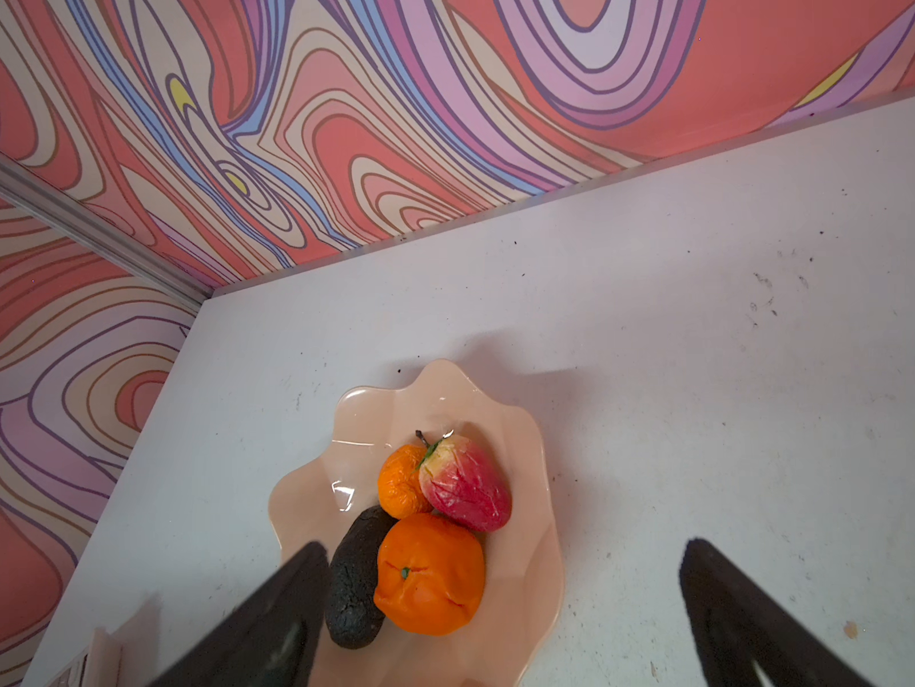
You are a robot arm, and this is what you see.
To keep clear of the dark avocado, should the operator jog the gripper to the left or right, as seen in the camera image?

right

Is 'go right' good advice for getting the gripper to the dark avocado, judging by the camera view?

no

